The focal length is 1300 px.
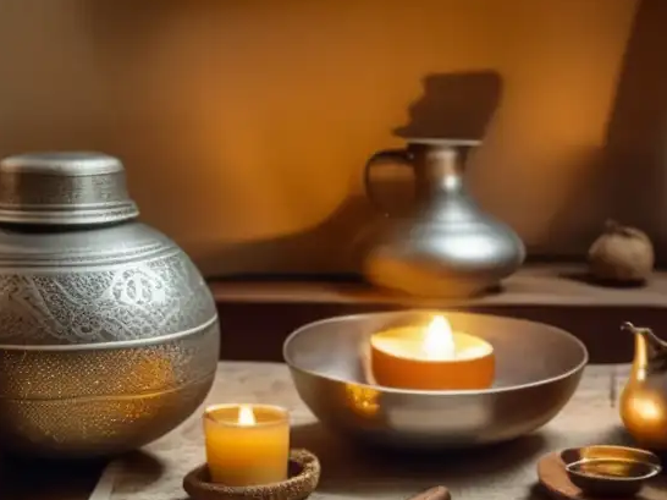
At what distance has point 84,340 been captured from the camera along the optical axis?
103cm

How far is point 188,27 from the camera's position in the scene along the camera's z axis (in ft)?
6.04

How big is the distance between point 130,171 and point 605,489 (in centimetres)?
107

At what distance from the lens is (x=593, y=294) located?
5.32ft

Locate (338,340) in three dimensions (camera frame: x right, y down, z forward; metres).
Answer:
(0.01, 0.09, 1.29)

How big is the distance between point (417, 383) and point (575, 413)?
23 centimetres

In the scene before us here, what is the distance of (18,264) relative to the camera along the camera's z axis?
1.05m

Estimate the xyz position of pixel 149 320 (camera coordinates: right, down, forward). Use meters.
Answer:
(-0.15, 0.06, 1.06)

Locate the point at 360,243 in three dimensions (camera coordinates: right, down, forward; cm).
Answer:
(4, -1, 168)

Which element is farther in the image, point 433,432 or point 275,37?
point 275,37

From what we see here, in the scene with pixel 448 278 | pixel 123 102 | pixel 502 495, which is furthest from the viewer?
pixel 123 102

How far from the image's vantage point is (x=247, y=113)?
73.2 inches

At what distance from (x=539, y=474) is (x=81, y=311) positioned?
1.26 ft

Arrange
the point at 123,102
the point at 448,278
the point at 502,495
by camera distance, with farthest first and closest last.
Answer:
the point at 123,102
the point at 448,278
the point at 502,495

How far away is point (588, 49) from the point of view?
71.5 inches

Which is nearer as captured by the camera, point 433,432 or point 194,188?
point 433,432

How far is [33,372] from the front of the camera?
1028 mm

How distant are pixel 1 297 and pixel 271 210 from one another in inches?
33.8

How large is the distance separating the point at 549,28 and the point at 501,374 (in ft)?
2.32

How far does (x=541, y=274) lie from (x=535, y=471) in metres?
0.69

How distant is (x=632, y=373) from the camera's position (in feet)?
3.60

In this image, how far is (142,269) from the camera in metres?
1.08
